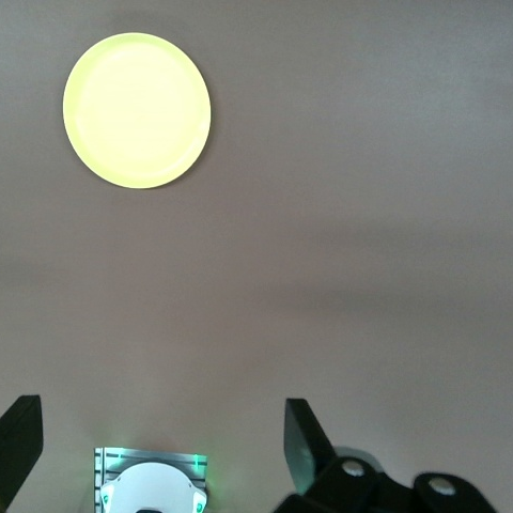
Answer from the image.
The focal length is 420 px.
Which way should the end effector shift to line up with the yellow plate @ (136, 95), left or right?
Going by the photo, left.
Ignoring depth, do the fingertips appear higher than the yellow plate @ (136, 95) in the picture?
No.
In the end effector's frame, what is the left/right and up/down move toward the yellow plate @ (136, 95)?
Move the gripper 0.060 m to the left and 0.222 m up.
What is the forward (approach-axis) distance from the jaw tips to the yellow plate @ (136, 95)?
0.384 m from the fingertips.
